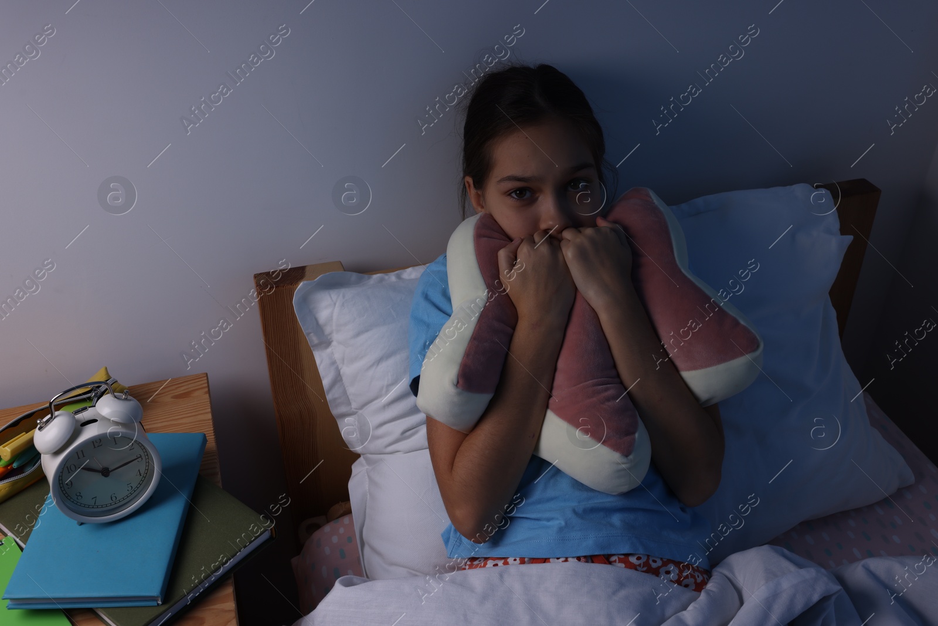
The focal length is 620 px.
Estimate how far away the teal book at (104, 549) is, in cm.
71.1
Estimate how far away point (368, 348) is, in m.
1.006
